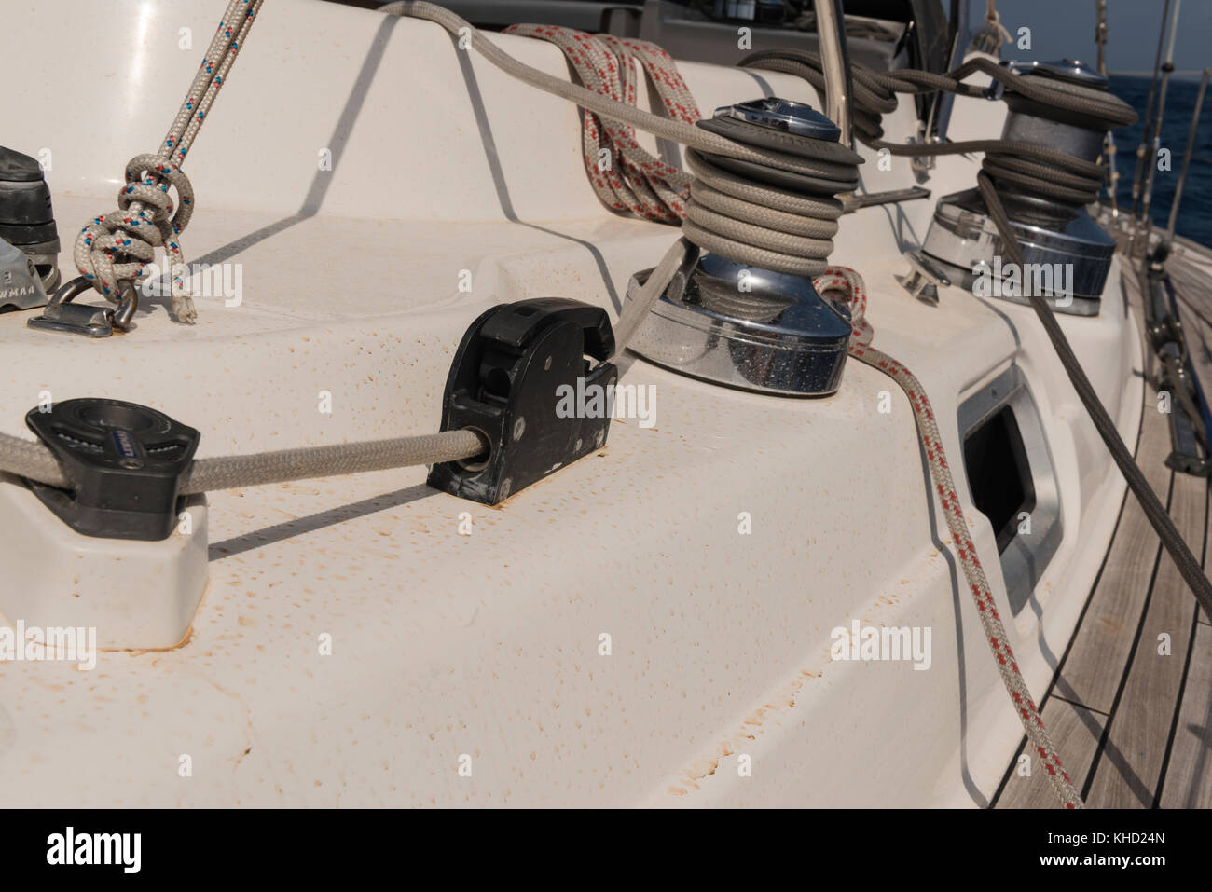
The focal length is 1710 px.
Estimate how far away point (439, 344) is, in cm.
105.0
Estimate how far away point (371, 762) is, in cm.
82.5
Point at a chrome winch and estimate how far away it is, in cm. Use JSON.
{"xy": [752, 297], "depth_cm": 120.3}
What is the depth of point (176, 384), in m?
0.931
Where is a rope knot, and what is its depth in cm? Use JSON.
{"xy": [140, 232], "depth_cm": 99.5}
